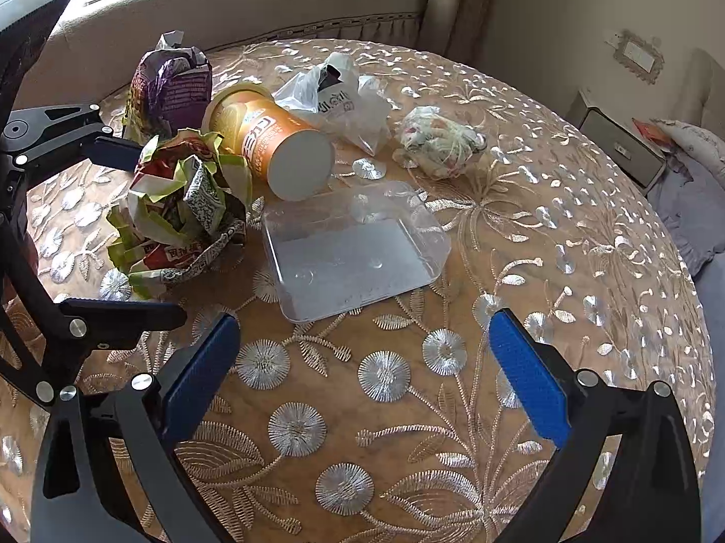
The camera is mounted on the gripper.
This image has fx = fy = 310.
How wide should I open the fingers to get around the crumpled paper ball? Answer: 5.6 centimeters
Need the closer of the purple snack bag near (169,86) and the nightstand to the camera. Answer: the purple snack bag
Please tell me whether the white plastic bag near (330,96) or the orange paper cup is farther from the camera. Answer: the white plastic bag
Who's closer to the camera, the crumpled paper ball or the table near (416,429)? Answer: the table
